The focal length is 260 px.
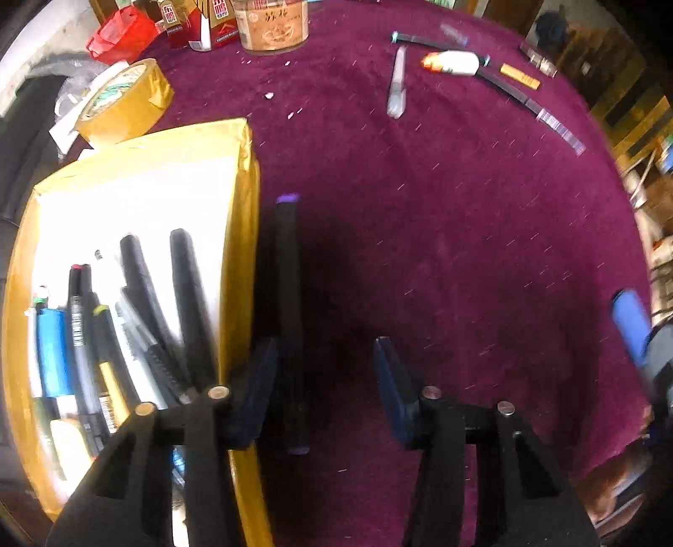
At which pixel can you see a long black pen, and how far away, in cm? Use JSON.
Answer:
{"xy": [512, 95], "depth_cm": 19.3}

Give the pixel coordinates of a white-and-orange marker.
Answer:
(452, 62)

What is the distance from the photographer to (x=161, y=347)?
0.386 feet

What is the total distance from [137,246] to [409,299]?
171 mm

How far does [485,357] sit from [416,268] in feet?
0.24

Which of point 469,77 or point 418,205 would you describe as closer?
point 418,205

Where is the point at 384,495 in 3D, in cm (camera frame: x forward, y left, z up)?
(11.1, -3.6, -13.1)

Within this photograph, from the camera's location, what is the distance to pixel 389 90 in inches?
7.22

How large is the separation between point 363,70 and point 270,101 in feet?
0.33

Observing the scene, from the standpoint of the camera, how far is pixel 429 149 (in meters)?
0.17

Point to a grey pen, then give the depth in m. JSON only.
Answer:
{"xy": [398, 84], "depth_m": 0.185}

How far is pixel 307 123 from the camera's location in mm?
171

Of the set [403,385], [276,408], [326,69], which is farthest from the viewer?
[326,69]

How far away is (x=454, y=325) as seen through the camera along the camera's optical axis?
0.14 m

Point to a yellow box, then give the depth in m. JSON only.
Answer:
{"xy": [248, 177], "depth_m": 0.129}

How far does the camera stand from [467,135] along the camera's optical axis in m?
0.18

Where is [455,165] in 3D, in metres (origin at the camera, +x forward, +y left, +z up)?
(0.166, -0.099, 0.084)

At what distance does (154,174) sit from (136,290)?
0.09 metres

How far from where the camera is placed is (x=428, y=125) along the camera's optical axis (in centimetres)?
17.6

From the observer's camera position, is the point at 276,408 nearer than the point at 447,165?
Yes

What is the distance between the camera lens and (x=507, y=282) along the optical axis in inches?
5.71
